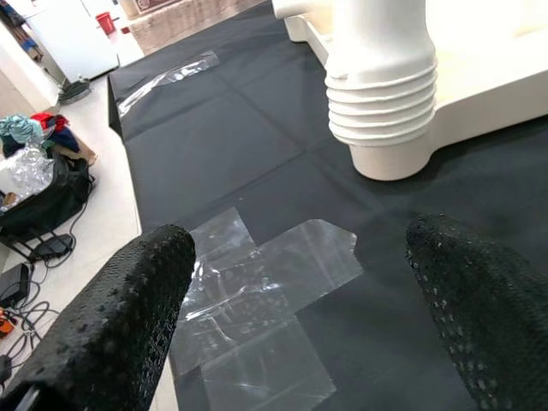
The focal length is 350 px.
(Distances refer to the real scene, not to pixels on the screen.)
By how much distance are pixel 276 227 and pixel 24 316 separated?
4.262 feet

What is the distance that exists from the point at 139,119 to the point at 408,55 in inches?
14.20

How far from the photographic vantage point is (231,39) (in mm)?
556

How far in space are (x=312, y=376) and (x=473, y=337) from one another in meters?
0.10

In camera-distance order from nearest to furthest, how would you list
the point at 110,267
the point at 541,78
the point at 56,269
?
the point at 110,267 → the point at 541,78 → the point at 56,269

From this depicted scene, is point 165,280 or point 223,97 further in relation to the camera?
point 223,97

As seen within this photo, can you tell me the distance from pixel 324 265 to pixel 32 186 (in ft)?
5.50

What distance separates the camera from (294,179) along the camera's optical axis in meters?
0.25

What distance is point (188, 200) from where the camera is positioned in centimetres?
27.5

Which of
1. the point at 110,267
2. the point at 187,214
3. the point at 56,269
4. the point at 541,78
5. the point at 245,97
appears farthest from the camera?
the point at 56,269

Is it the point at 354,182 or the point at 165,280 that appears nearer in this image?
the point at 165,280

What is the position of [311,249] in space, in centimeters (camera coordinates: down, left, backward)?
(2.6, -2.1, -20.2)

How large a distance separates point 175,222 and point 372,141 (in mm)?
156

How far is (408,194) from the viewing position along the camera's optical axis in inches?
8.08

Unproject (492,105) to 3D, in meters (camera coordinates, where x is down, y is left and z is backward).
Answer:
(-0.057, -0.125, -0.196)

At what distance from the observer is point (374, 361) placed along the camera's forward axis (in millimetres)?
148

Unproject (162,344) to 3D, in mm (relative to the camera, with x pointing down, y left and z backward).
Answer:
(31, 25, -77)

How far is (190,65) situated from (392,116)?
1.407 feet

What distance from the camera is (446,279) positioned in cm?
8.0

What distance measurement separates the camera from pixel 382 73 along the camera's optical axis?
0.16m

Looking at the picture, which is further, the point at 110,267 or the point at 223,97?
the point at 223,97

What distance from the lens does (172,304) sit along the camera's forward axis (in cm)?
8.3

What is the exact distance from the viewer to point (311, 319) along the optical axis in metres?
0.17
